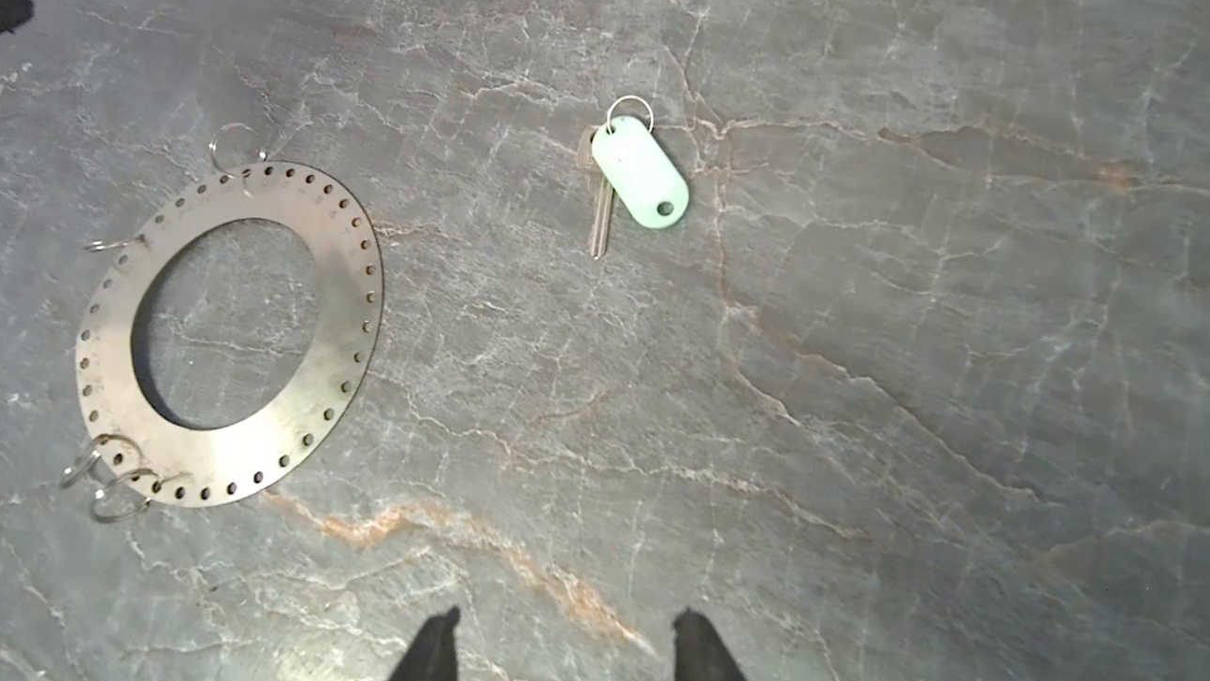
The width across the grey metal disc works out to 5.5 inches.
